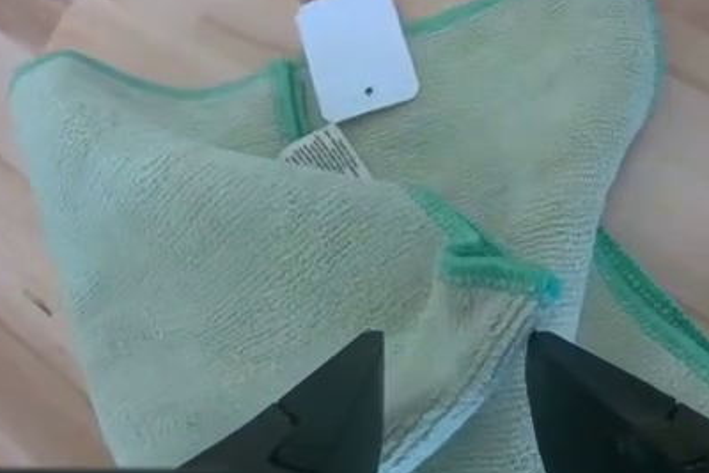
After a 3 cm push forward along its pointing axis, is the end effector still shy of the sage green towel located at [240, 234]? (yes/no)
yes
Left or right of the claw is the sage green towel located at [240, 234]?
left
